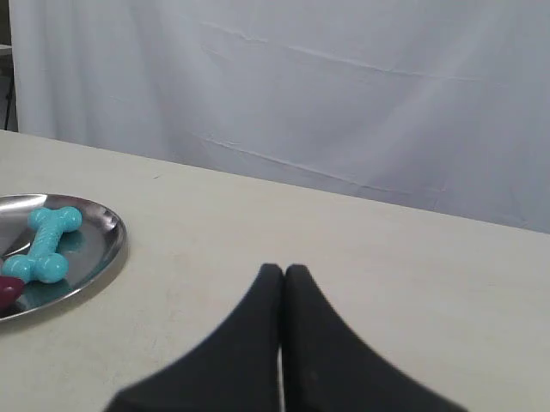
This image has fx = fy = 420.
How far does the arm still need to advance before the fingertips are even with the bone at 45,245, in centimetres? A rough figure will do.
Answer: approx. 32 cm
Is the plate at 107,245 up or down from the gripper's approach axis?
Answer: down
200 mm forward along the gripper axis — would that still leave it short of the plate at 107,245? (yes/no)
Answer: yes
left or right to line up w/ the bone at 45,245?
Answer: left
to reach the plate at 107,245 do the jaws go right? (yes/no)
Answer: no
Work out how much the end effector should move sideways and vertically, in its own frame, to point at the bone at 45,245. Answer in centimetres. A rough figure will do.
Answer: left 25 cm and down 15 cm
